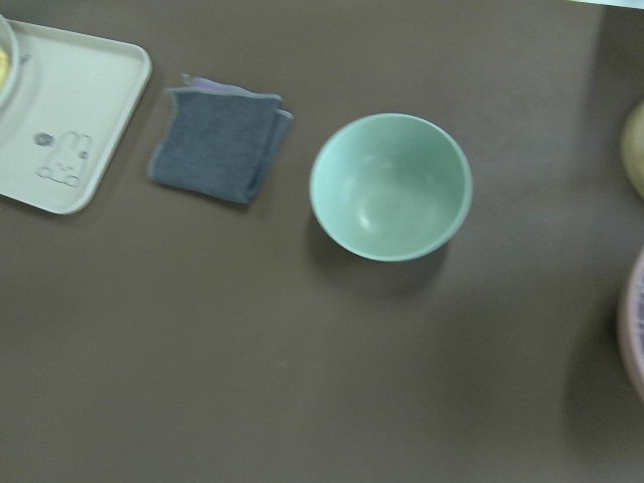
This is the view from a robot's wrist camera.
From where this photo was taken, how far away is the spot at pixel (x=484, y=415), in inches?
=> Its depth is about 14.9 in.
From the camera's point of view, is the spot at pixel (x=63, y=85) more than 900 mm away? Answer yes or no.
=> No.
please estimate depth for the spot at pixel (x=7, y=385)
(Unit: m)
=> Roughly 0.460 m from the viewpoint.
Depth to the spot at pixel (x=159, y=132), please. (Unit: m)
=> Looks like 0.515 m.
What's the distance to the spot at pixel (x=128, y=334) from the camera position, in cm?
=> Somewhere near 45.3 cm.
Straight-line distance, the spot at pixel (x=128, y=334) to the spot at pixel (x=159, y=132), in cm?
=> Approximately 22.0 cm.
